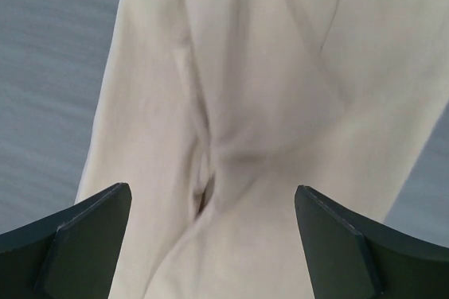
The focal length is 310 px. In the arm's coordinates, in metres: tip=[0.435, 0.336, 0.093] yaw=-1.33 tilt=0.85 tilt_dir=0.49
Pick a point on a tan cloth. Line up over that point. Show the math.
Tan cloth: at (259, 79)
Going straight down, the gripper lands at: (238, 174)
Gap right in the image ≈ 0.014 m
Gap up in the image ≈ 0.064 m
Image right, in the arm's axes = (cos(yaw), sin(yaw)) = (cos(-1.33), sin(-1.33)) = (0.238, -0.971)
Image up, in the arm's axes = (-sin(yaw), cos(yaw)) = (0.971, 0.238)
Move = gap right · image right + gap up · image up = 0.014 · (0.238, -0.971) + 0.064 · (0.971, 0.238) = (0.065, 0.002) m
New position = tip + move = (0.435, 0.336) + (0.065, 0.002) = (0.500, 0.338) m
Length of the move = √(0.065² + 0.002²) = 0.065 m
Already lined up (within 0.02 m)? 0.065 ≥ 0.02, so no
